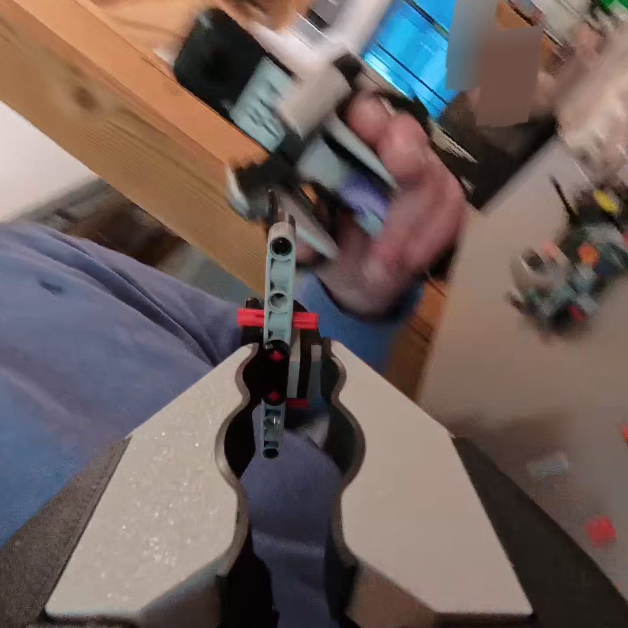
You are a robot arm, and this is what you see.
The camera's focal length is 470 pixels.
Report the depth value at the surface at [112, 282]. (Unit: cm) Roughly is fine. Approximately 44 cm.
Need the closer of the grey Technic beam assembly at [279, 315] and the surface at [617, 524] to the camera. The grey Technic beam assembly at [279, 315].
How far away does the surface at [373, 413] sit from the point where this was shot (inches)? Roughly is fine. Approximately 4 in.
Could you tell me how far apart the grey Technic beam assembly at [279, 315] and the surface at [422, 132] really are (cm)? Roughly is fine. Approximately 14 cm.
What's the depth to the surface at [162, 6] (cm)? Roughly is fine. Approximately 410 cm.
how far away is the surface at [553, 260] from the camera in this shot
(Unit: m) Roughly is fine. Approximately 0.40 m.
